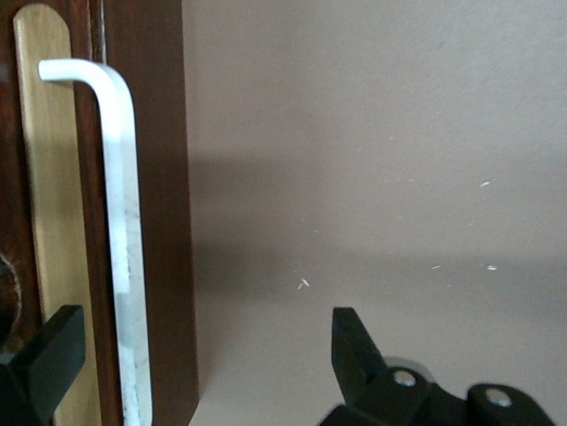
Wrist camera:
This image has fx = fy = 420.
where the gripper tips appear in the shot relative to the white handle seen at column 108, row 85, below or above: Below.
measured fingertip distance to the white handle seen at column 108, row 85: 10.0 centimetres.
